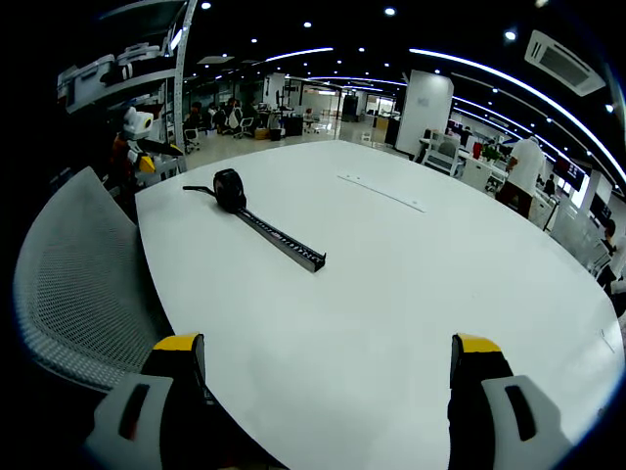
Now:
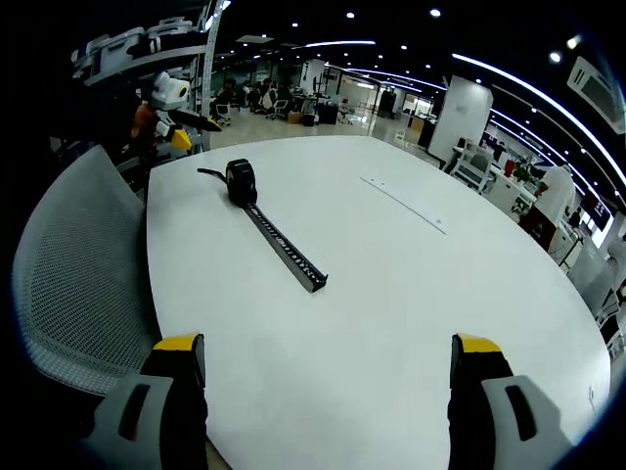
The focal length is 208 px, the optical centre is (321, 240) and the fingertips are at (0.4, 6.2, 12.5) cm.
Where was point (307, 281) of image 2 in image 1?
[308, 262]
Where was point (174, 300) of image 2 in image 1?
[182, 298]
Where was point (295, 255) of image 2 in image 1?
[292, 243]
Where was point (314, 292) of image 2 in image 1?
[316, 271]
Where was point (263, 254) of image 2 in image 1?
[260, 248]
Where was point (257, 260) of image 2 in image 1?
[255, 254]
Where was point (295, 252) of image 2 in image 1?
[292, 241]
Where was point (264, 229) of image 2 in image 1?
[258, 228]
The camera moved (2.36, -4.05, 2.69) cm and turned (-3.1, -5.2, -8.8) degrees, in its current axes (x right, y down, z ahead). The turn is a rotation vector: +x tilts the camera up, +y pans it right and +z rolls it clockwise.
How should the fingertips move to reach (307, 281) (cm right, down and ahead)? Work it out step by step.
Match in image 1: (308, 262)
Lens distortion: small
With the camera's turn undone = (308, 262) rotated by (3.1, 5.2, 8.8) degrees = (325, 250)
Shift in y = 250 - 281 = -31 px
Pixels from centre = 250 - 240 = 10 px
Depth = (focal length * move down - pixels from centre * move ahead) / shift = (208 * (-4.05) - 10 * 2.69) / (-31) = (-842.4 - 26.9) / (-31) = -869.3 / (-31) = 28.0 cm
Right of the camera: about -1.8 cm
Down from the camera: about 5.7 cm
Offset = (right, down, depth) - fingertips = (-1.8, 5.7, 28.0) - (0.4, 6.2, 12.5) = (-2.2, -0.5, 15.5) cm
Is that point where the fingertips would close? no
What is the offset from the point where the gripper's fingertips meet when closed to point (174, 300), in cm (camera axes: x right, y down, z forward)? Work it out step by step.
Match in image 1: (182, 298)
Lens distortion: too large to triangulate
Estimated depth: about 22.9 cm
Right of the camera: about -20.5 cm
Down from the camera: about 8.4 cm
Offset = (right, down, depth) - fingertips = (-20.5, 8.4, 22.9) - (0.4, 6.2, 12.5) = (-20.9, 2.2, 10.4) cm
Is that point where the fingertips would close? no
